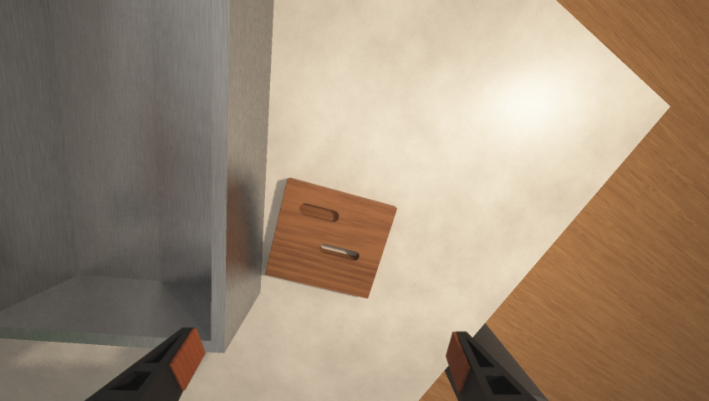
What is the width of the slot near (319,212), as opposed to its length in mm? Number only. 11
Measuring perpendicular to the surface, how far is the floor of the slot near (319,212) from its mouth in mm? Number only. 5
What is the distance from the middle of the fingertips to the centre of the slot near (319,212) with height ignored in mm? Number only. 30
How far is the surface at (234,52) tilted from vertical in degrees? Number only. 0
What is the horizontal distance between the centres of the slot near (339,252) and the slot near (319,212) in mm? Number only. 40
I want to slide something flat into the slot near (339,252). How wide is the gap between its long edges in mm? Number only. 9
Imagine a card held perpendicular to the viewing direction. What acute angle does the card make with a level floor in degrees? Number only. 12
